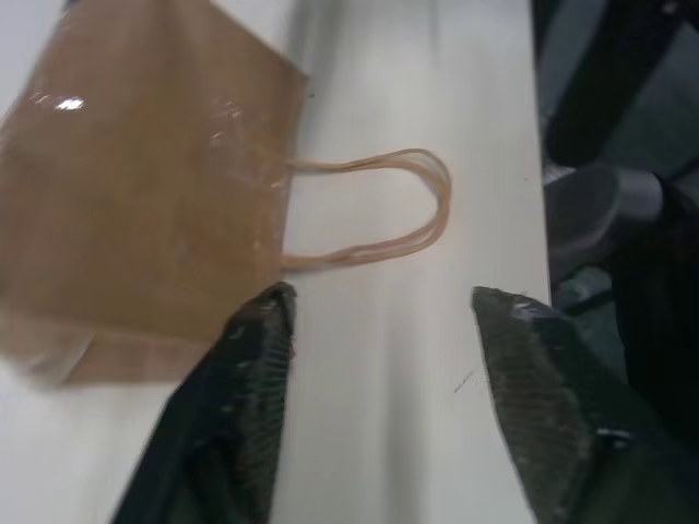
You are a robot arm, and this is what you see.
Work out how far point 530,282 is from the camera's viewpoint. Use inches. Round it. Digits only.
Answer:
9
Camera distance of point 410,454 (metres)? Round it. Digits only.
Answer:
0.18
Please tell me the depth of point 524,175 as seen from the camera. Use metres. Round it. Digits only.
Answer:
0.25
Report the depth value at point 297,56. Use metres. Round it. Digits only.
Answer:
0.31
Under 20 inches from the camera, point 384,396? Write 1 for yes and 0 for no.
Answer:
1
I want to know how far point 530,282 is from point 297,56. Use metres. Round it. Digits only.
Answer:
0.22
